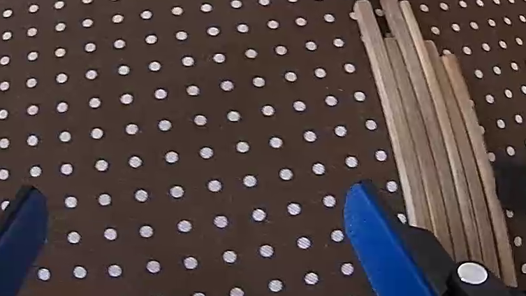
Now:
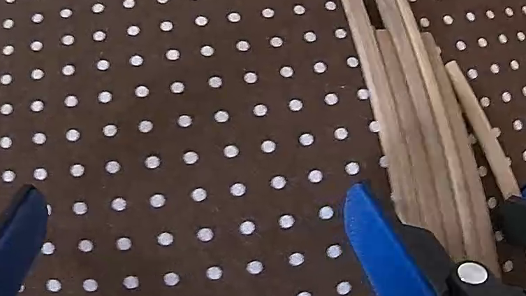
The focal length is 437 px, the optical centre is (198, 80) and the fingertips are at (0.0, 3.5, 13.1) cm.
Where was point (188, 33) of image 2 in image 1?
[201, 42]
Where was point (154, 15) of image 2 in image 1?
[169, 25]
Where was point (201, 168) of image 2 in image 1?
[216, 162]
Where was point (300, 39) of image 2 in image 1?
[302, 48]
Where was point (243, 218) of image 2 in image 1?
[255, 206]
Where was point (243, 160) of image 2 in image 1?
[254, 155]
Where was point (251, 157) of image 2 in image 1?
[261, 152]
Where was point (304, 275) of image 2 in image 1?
[312, 257]
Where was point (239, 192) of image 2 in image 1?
[251, 183]
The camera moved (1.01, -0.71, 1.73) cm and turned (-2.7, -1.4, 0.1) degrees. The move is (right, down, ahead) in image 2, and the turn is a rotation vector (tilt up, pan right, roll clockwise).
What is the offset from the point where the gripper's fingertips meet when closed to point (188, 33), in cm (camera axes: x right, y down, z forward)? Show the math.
In image 1: (201, 42)
Lens distortion: small
Without the rotation = (201, 42) rotated by (2.7, 1.4, -0.1) degrees = (212, 21)
Shift in x = 212 - 188 = 24 px
Pixels from centre = 212 - 198 = 14 px
Depth = (focal length * move right - pixels from centre * move ahead) / shift = (437 * 1.01 - 14 * 1.73) / 24 = (441.37 - 24.22) / 24 = 417.15 / 24 = 17.4 cm
Right of the camera = (x - centre x) * depth / focal length = (188 - 198) * 17.4 / 437 = -0.4 cm
Down from the camera = (y - centre y) * depth / focal length = (33 - 80) * 17.4 / 437 = -1.9 cm
From the fingertips = (right, down, depth) - fingertips = (-0.4, -1.9, 17.4) - (0.0, 3.5, 13.1) = (-0.4, -5.4, 4.3) cm
Would closing now pinch that exact spot? no
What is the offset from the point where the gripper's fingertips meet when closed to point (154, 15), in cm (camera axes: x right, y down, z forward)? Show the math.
In image 1: (169, 25)
Lens distortion: small
Without the rotation = (169, 25) rotated by (2.7, 1.4, -0.1) degrees = (179, 4)
Shift in x = 179 - 154 = 25 px
Pixels from centre = 179 - 198 = -19 px
Depth = (focal length * move right - pixels from centre * move ahead) / shift = (437 * 1.01 - (-19) * 1.73) / 25 = (441.37 - (-32.87)) / 25 = 474.24 / 25 = 19.0 cm
Right of the camera = (x - centre x) * depth / focal length = (154 - 198) * 19.0 / 437 = -1.9 cm
Down from the camera = (y - centre y) * depth / focal length = (15 - 80) * 19.0 / 437 = -2.8 cm
From the fingertips = (right, down, depth) - fingertips = (-1.9, -2.8, 19.0) - (0.0, 3.5, 13.1) = (-1.9, -6.3, 5.9) cm
Would closing now pinch that exact spot? no
